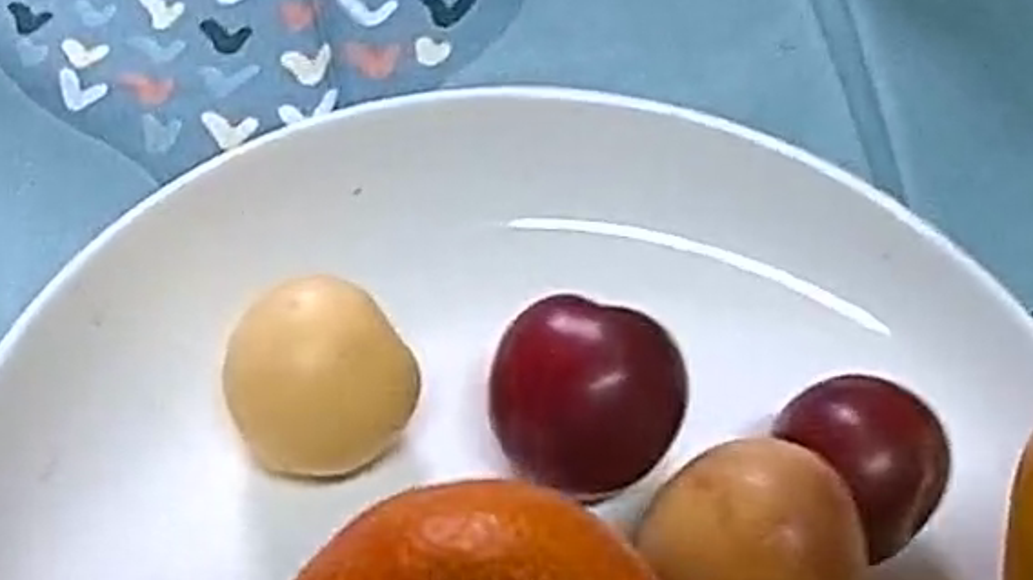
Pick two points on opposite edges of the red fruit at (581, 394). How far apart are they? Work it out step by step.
True size ≈ 3.8 cm
Endpoints: (493, 365), (679, 428)
Size in pixels = sqrt((679 - 493)^2 + (428 - 365)^2) = 196 px
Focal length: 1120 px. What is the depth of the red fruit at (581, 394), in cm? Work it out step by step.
Depth = focal length * true size / size in pixels = 1120 * 3.8 / 196 = 21.7 cm
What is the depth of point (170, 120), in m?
0.283
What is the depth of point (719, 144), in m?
0.259
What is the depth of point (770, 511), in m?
0.190
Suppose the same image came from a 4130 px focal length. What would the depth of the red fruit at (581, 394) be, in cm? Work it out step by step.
Depth = focal length * true size / size in pixels = 4130 * 3.8 / 196 = 80.1 cm
